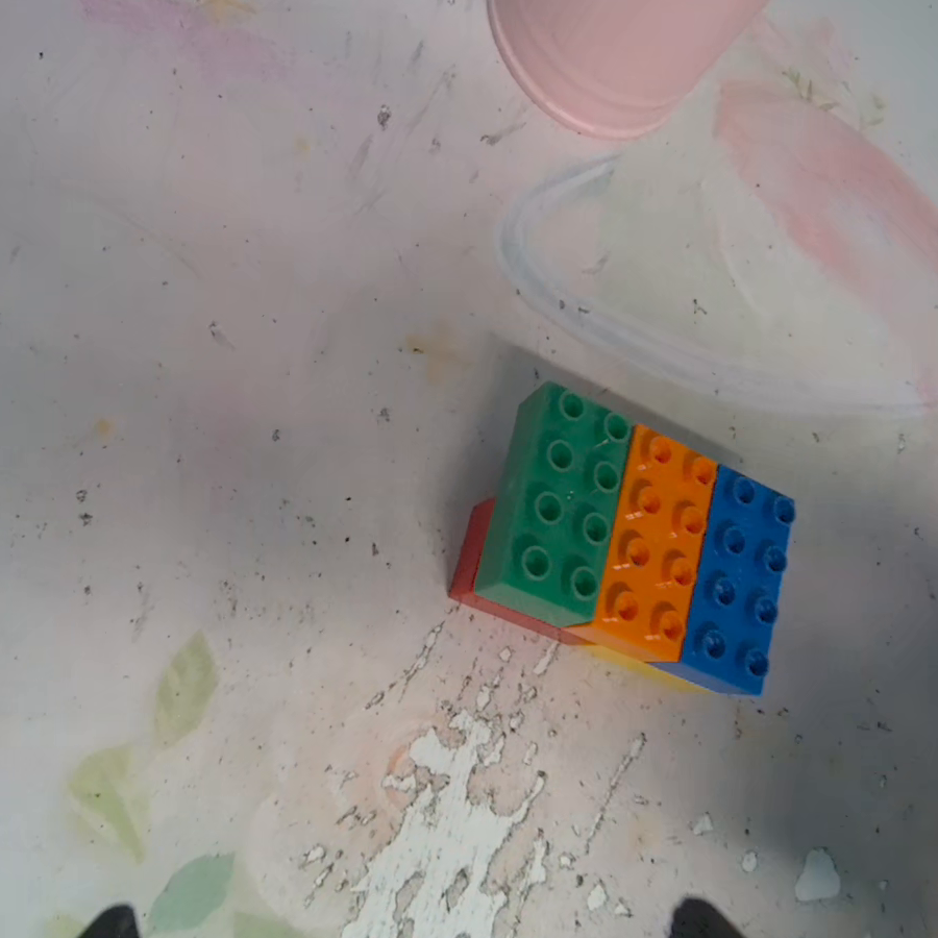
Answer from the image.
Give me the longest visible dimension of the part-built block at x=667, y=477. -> 0.07 meters
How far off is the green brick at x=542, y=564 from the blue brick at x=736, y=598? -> 0.07 meters
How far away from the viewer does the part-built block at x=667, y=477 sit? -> 0.23 meters
